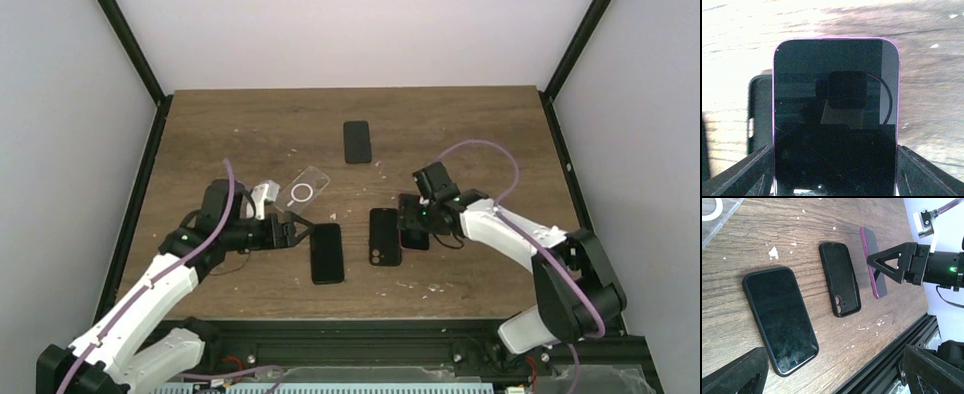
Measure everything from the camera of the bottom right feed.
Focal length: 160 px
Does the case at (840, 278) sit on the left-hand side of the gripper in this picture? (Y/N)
N
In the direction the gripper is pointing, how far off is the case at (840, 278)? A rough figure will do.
10 in
